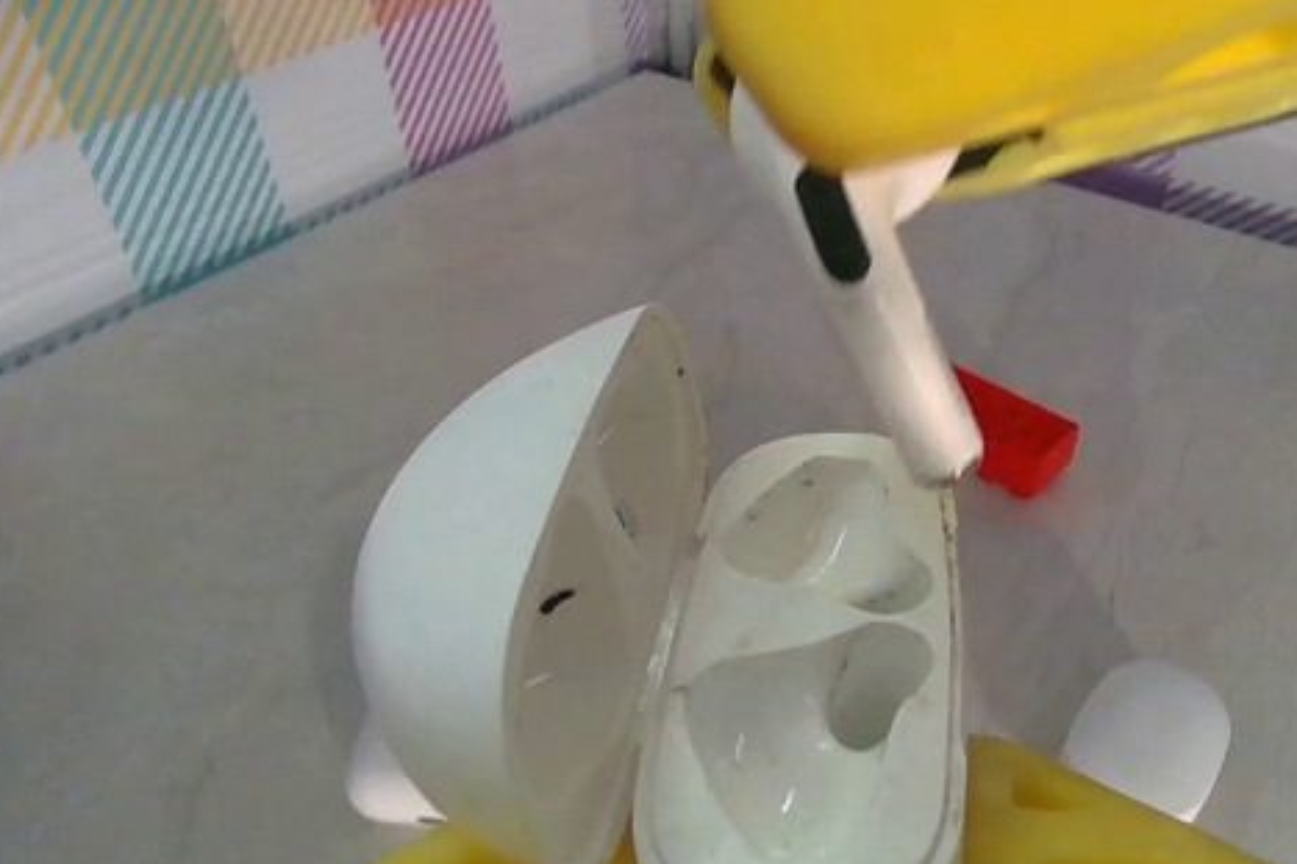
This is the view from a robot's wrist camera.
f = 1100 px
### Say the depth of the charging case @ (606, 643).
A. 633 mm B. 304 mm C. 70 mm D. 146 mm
C

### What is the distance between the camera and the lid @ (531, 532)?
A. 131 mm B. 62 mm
B

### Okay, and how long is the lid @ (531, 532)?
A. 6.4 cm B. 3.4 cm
B

